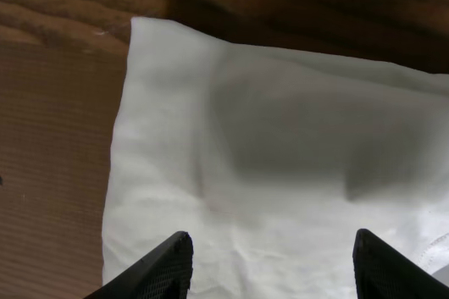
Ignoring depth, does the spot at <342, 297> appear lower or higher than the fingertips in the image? lower
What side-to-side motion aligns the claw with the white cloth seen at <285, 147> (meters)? right by 0.010m
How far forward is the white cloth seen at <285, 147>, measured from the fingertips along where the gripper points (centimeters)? ~5.2cm
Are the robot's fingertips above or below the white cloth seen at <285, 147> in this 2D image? below
